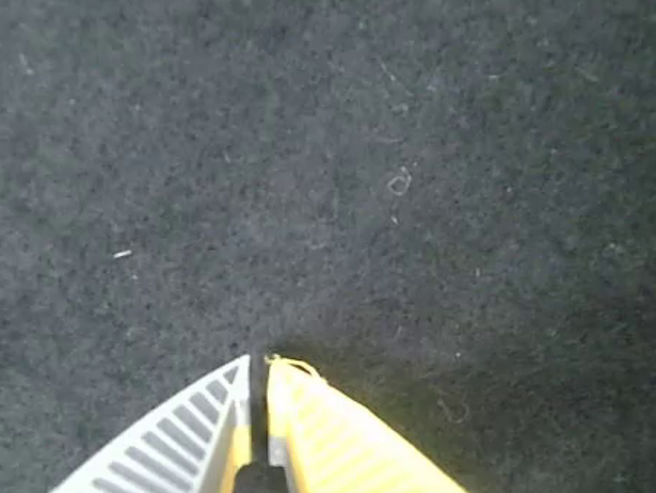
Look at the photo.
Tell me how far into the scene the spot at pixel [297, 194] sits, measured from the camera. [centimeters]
12.6 centimeters.

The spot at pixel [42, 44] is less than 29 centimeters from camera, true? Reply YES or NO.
YES.

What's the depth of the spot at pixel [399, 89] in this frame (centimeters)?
12.6 centimeters.

